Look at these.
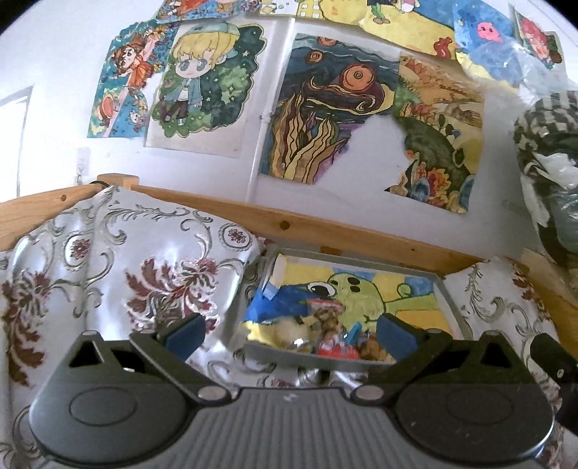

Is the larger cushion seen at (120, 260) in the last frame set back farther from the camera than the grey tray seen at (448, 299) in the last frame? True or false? false
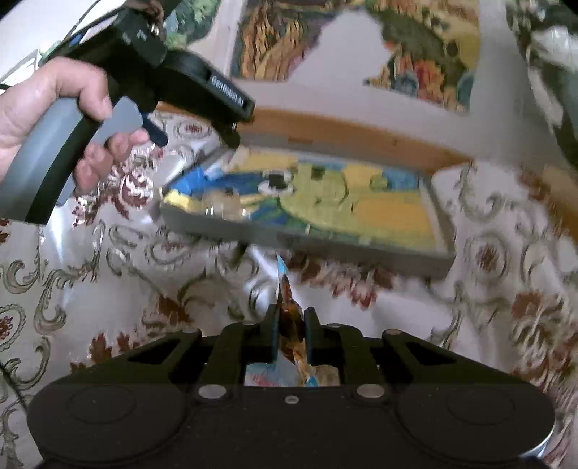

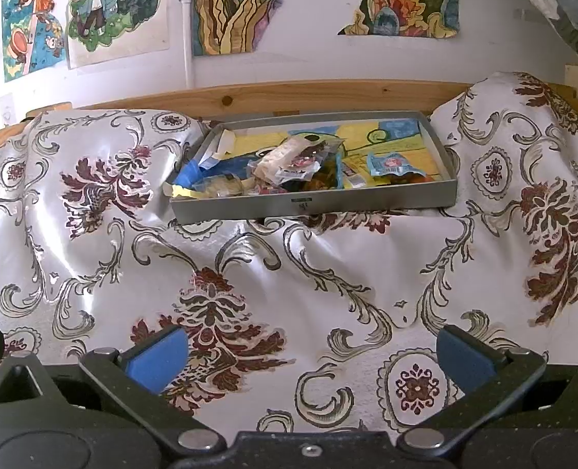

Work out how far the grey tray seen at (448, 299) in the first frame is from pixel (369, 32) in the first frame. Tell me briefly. Best guess: 630 mm.
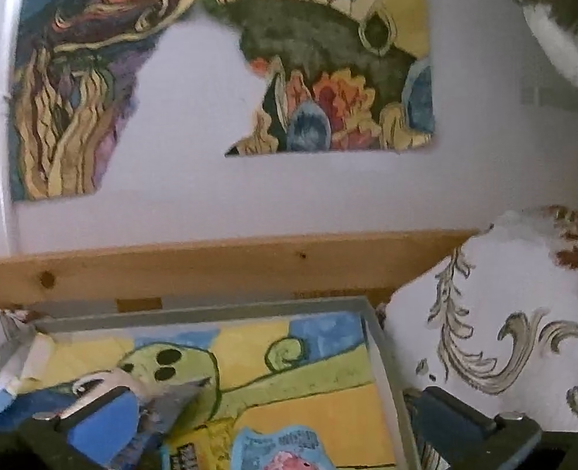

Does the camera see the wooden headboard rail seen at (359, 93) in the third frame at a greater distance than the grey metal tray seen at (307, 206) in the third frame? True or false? true
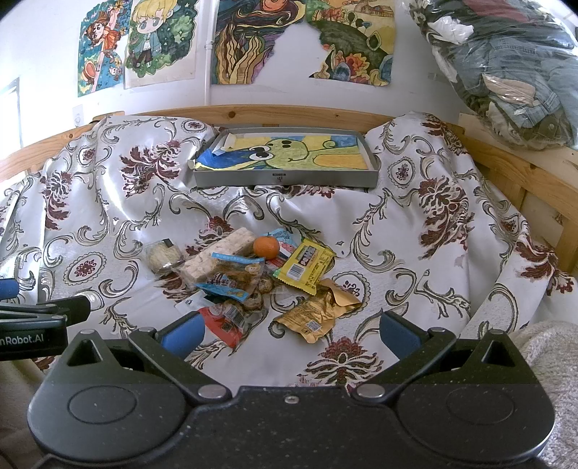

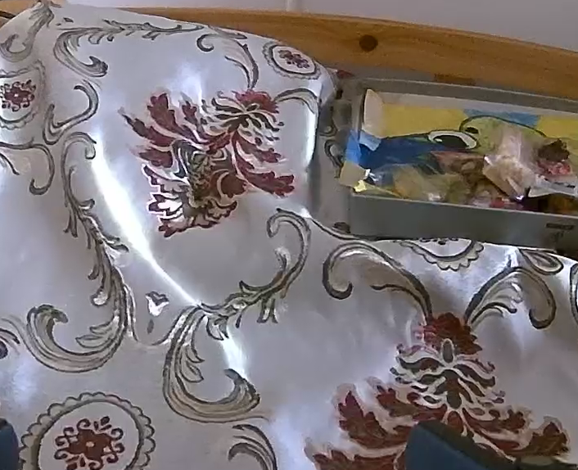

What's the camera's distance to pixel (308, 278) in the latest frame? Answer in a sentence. I'd estimate 388 mm.
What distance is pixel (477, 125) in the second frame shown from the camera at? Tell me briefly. Roughly 447 mm.
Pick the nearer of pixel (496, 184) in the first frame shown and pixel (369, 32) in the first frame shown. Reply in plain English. Pixel (369, 32) in the first frame shown, by the look of it.
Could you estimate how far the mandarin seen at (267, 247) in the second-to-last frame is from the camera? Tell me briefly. Around 363 mm.
